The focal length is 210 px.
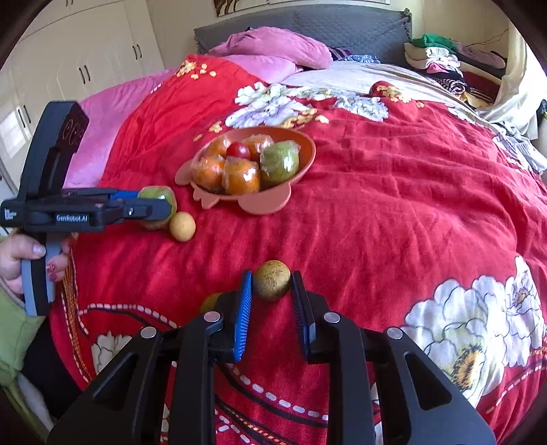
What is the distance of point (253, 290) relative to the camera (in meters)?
0.112

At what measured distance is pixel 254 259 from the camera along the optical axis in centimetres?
15.1

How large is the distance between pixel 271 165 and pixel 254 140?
0.061 m

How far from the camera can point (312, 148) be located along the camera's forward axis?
8.13 inches

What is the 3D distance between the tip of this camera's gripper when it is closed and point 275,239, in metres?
0.037

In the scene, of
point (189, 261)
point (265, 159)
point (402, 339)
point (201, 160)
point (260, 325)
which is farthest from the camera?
point (201, 160)

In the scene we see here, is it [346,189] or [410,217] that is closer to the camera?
[410,217]

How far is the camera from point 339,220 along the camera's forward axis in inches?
5.94

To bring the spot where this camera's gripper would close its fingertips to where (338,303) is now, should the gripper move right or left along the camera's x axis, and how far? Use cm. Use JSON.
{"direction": "right", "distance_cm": 3.9}

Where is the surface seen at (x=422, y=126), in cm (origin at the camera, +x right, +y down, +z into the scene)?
(24.7, -16.0, 24.9)

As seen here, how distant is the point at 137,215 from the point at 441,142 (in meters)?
0.350

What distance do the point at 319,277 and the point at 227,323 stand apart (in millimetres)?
73

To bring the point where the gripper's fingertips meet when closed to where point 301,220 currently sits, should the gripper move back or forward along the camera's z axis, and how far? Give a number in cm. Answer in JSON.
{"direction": "forward", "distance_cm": 3.0}

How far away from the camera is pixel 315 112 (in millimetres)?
300

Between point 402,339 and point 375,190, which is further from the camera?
point 375,190

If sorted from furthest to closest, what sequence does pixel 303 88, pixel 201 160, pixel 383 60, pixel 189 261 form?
1. pixel 383 60
2. pixel 303 88
3. pixel 201 160
4. pixel 189 261

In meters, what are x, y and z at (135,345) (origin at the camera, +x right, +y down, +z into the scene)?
(-0.046, 0.041, 0.052)

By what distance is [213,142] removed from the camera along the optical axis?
0.784ft

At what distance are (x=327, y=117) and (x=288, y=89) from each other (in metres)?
0.260

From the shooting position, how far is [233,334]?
0.067 meters

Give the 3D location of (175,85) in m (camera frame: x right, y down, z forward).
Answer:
(-0.211, -0.309, 0.352)

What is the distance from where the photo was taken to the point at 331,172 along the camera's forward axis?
0.198 metres

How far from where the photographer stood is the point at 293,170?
0.191m

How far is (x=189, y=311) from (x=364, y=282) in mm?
120

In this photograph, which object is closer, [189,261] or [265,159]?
[189,261]

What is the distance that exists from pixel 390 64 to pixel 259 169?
6.106 ft

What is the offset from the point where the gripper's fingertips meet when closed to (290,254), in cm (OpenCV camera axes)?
(1.2, -1.7, 1.5)
